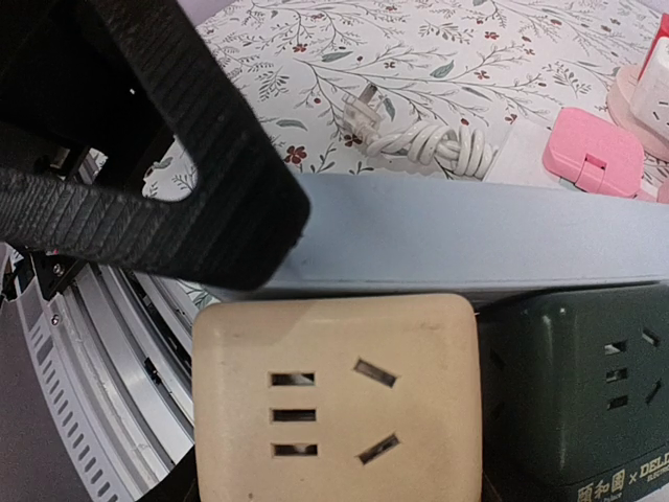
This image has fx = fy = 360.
I want to know how far pixel (492, 370) is from the camera. The scene depth at pixel (492, 370) is 8.0 centimetres.
Say the depth of pixel (471, 48). From the lens, pixel (471, 48) is about 29.9 centimetres away.
I wonder if pixel (489, 390) is further away from the camera than pixel (313, 163). Reply YES or NO. NO.
Is the gap between the camera and pixel (571, 225) smaller than 13 centimetres? Reply YES or NO. YES.
Looking at this photo, what's the depth of pixel (550, 224)? Pixel (550, 224) is at a depth of 7.3 centimetres.
How far is pixel (344, 43) from me, looking through this camera? The camera sees pixel (344, 43) at a depth of 33.5 centimetres.
Pixel (489, 390) and pixel (571, 225): distance? The segment joining pixel (489, 390) and pixel (571, 225) has a length of 4.6 centimetres.
